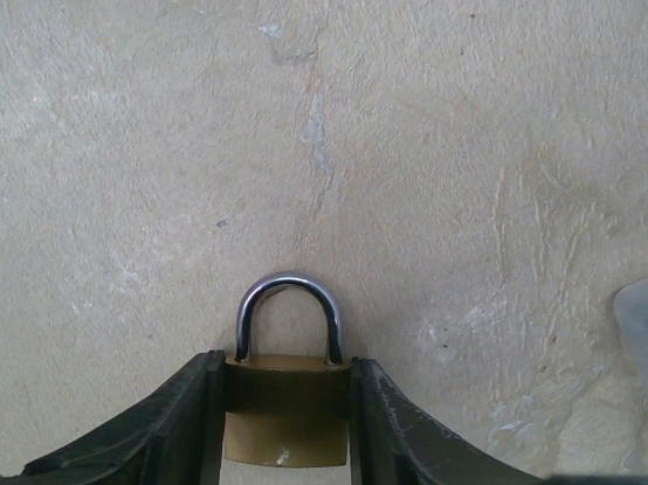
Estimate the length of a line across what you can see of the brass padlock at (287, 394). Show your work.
Real size ~ 5.6 cm
Edge pixels: (287, 272), (287, 466)
Size in pixels = 466 - 272 = 194 px
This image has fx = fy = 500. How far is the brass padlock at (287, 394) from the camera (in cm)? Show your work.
Distance = focal length * real size / size in pixels = 500 * 5.6 / 194 = 14.4 cm
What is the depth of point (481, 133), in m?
0.133
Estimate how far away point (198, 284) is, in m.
0.149
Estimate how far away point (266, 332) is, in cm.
15.1
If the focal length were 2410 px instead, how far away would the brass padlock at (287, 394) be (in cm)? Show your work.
Distance = focal length * real size / size in pixels = 2410 * 5.6 / 194 = 69.6 cm
